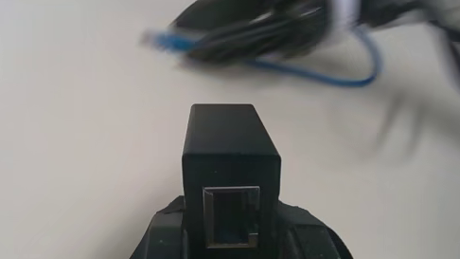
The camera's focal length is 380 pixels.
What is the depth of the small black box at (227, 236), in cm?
8.0
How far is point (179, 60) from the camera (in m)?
0.268
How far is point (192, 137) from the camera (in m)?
0.087
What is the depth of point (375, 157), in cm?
25.9
